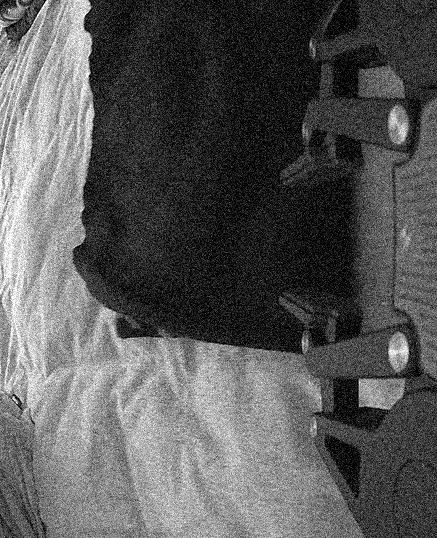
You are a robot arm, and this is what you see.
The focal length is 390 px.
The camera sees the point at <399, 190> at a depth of 0.06 m.
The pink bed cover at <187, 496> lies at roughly 0.28 m from the camera.
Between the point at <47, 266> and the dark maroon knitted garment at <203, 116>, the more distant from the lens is the point at <47, 266>.
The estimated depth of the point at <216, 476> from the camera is 0.26 m.
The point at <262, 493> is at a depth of 0.23 m.
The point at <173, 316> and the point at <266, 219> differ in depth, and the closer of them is the point at <266, 219>.
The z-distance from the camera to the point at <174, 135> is 0.26 m.
